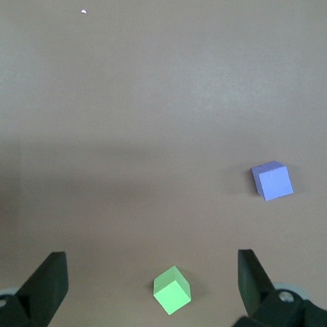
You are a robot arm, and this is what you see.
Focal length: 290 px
The physical width of the lime-green cube @ column 172, row 290 comes out to 3.1 inches.
The lime-green cube @ column 172, row 290 is at a depth of 24.5 inches.
